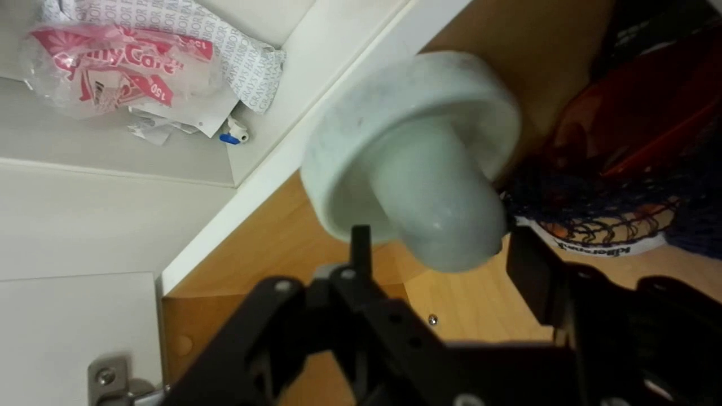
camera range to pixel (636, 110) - 18.8cm
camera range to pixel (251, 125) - 80.6cm
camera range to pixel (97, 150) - 67.9cm
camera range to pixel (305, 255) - 30.5cm
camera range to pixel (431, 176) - 14.7cm
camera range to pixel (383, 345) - 8.7cm
